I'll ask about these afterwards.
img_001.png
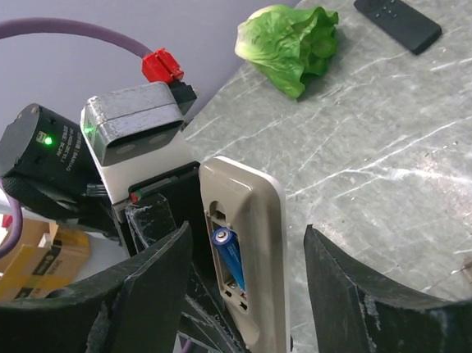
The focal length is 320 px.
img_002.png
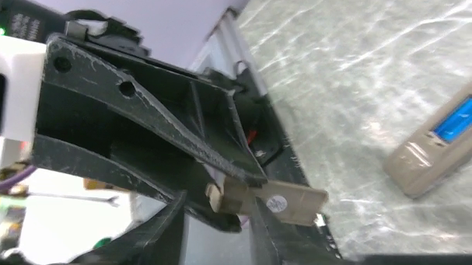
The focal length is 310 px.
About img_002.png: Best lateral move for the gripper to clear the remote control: left.
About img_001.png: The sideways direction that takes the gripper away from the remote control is left.
